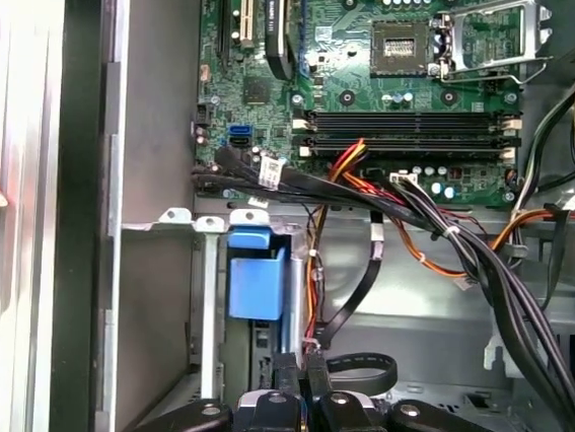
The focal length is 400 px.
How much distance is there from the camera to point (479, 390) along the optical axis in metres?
0.31

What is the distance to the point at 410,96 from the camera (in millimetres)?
296

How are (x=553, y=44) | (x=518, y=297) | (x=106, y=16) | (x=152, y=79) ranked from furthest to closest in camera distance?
(x=553, y=44)
(x=152, y=79)
(x=518, y=297)
(x=106, y=16)

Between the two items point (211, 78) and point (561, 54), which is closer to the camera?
point (561, 54)

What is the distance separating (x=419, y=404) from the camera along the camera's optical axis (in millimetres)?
114

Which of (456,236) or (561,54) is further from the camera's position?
(561,54)

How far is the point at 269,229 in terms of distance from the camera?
0.18 metres

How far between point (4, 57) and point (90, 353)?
1.109 feet

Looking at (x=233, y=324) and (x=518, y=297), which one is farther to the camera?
(x=518, y=297)

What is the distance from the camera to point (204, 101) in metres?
0.32

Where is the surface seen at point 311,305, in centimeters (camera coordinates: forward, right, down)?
(26.0, 1.5, 5.8)

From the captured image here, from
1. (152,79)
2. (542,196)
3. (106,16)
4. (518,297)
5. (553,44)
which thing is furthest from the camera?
(542,196)

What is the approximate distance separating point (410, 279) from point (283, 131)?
0.501ft

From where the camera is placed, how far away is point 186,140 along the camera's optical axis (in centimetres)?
30.2

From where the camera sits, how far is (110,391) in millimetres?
172

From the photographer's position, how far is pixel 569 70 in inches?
10.86

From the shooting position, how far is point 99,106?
0.547ft

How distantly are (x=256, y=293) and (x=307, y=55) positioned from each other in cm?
21.2

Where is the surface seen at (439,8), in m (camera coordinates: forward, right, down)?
(0.300, 0.113, -0.155)

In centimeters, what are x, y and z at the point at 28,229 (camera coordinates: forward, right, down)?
(35.9, -23.7, 1.3)

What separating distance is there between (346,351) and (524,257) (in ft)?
0.48

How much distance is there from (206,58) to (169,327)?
210 mm

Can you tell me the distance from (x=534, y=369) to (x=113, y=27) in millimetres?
246
